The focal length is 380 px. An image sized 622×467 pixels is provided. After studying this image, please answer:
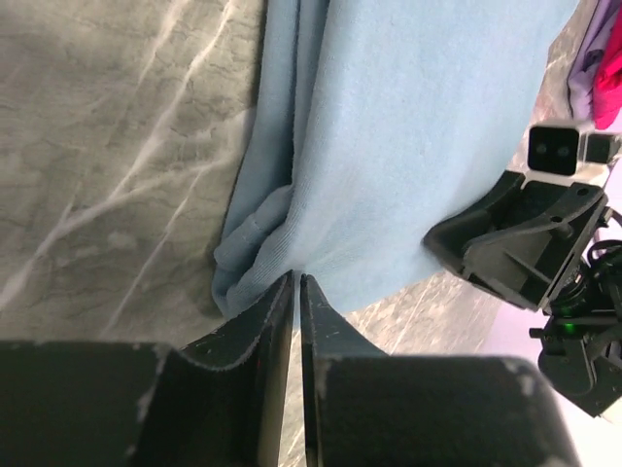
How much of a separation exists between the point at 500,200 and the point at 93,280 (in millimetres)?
279

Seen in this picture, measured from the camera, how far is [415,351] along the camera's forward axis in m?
0.384

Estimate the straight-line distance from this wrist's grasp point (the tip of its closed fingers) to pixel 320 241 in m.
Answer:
0.020

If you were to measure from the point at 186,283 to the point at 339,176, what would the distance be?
0.067 metres

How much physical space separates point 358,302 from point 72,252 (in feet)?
0.523

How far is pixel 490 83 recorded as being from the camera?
8.40 inches

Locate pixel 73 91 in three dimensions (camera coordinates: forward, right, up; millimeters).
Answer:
(89, -56, 34)

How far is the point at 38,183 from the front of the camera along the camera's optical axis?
9.0 cm

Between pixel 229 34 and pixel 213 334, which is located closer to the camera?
pixel 213 334

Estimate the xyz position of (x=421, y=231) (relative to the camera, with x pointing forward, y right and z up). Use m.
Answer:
(0.241, 0.071, 0.003)

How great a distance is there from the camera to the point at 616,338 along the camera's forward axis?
32.7 centimetres

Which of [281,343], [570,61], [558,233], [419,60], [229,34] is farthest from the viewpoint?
[570,61]

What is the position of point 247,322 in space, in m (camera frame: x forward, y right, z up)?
(0.094, -0.015, -0.021)

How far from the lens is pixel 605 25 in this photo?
17.58 inches

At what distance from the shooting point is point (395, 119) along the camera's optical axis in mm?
158

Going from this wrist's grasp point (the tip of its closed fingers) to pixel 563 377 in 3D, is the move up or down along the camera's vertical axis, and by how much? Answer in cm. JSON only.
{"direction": "down", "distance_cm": 10.9}

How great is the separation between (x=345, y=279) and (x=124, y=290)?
11.4 centimetres

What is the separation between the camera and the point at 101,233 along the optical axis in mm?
106

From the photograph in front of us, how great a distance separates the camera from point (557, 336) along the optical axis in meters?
0.341

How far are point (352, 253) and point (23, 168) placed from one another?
13.5 cm

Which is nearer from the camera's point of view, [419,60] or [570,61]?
[419,60]

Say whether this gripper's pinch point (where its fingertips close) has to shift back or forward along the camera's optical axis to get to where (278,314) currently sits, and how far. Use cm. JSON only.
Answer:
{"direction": "back", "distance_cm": 4.9}

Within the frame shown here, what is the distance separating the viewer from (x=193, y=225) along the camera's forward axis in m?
0.129

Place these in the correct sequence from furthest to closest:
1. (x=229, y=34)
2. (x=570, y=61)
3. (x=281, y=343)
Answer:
(x=570, y=61), (x=229, y=34), (x=281, y=343)

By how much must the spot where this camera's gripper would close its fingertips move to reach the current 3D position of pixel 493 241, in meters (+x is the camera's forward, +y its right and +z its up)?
(0.098, 0.126, 0.014)

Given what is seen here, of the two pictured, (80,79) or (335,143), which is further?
(335,143)

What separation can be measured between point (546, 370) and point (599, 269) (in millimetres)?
103
